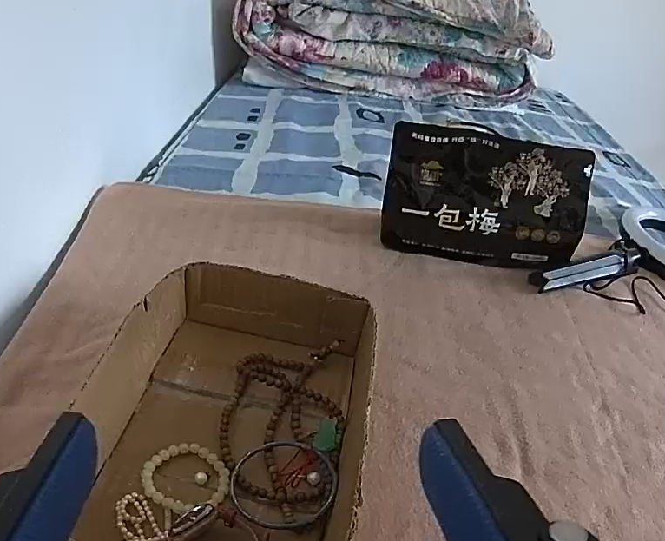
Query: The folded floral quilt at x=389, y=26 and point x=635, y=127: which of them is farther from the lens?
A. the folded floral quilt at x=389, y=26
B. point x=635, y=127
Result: B.
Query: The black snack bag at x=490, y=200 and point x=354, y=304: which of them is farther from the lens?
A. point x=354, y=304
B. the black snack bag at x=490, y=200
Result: B.
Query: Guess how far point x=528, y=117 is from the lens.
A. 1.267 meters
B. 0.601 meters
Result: A.
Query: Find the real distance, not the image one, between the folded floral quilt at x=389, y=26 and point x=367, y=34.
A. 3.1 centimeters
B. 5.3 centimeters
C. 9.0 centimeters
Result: B.
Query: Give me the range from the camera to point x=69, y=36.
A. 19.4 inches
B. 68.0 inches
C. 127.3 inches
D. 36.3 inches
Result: A.
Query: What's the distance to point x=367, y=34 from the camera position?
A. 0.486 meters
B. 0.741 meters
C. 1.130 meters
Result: C.
